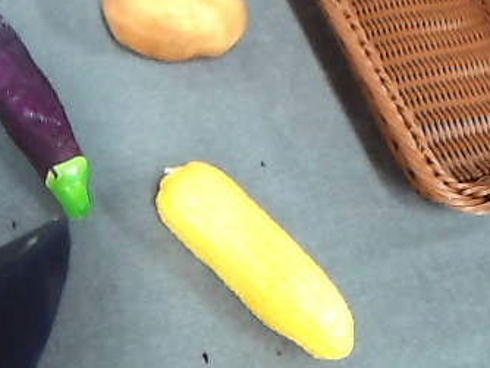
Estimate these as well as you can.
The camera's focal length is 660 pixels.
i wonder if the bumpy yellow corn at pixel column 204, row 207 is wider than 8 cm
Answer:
No
